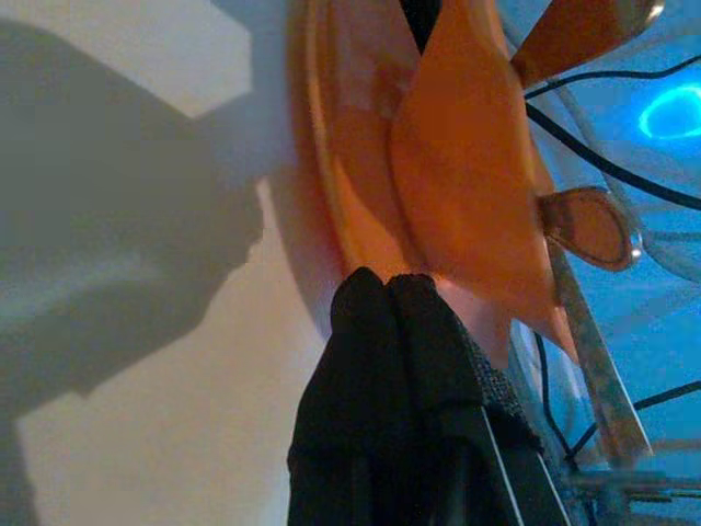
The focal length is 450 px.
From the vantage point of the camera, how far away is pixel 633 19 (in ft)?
0.332

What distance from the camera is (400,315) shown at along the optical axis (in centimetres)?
7.8

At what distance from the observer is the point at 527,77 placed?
0.411 ft

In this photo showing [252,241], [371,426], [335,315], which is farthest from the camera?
[252,241]

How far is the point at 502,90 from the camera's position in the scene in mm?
126

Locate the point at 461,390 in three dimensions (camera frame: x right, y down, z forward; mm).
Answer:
(15, 19, 63)

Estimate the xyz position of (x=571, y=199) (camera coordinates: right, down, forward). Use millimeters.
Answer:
(55, -16, 113)

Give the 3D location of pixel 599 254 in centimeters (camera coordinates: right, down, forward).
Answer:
(6.0, -0.1, 10.8)

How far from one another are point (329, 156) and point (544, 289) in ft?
0.260

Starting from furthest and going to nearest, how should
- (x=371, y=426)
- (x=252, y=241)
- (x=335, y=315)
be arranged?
(x=252, y=241)
(x=335, y=315)
(x=371, y=426)

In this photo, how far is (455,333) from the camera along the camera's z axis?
7.3cm

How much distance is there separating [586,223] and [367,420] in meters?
0.081

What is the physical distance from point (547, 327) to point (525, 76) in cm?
7.6

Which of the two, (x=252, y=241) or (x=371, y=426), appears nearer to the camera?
(x=371, y=426)

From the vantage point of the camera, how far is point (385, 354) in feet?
0.223

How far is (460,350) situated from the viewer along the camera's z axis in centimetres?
6.9

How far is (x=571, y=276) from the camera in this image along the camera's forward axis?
129 mm

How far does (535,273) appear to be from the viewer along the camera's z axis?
0.133 meters

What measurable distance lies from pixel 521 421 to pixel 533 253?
77 millimetres

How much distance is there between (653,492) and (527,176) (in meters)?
0.477

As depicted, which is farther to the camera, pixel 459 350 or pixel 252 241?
pixel 252 241
